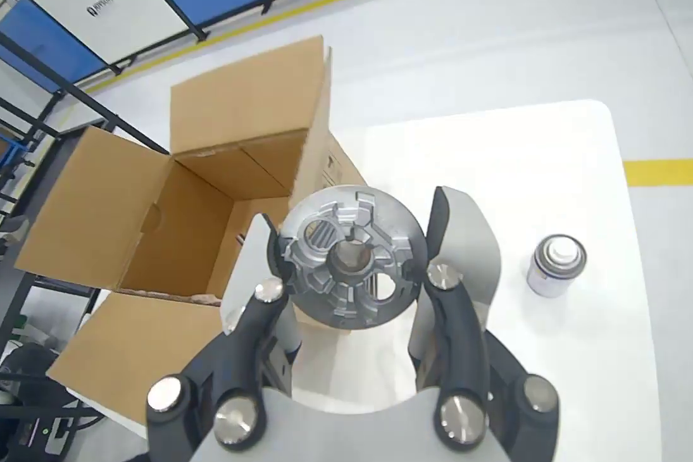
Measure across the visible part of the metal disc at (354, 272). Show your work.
Real span ≈ 5.7 cm
Edge pixels: (346, 185), (360, 329)
Span in the image = √((360 − 346)² + (329 − 185)²) = 145 px
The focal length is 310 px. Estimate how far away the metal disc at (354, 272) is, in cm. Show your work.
Depth = focal length × real span ÷ span in the image = 310 × 5.7 ÷ 145 = 12.2 cm
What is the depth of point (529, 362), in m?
0.333
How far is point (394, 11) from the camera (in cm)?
184.0
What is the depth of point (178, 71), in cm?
261.8
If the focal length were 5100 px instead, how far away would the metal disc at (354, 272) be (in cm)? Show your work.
Depth = focal length × real span ÷ span in the image = 5100 × 5.7 ÷ 145 = 200.5 cm
